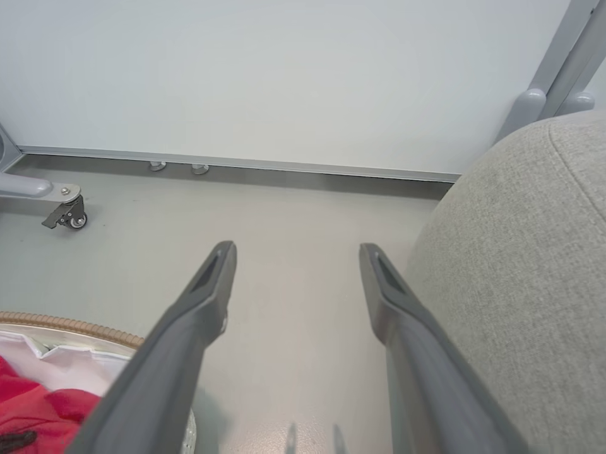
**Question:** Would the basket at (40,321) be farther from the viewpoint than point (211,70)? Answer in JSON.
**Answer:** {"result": false}

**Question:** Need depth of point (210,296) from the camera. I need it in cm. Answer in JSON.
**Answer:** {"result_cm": 8.4}

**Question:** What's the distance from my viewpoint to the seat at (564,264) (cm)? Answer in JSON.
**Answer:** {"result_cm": 15.6}

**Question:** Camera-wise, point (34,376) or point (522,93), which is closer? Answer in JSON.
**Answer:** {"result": "point (34,376)"}

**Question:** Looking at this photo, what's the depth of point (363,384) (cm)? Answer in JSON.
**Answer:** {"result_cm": 40.0}

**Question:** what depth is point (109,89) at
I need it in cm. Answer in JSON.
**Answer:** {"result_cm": 50.0}

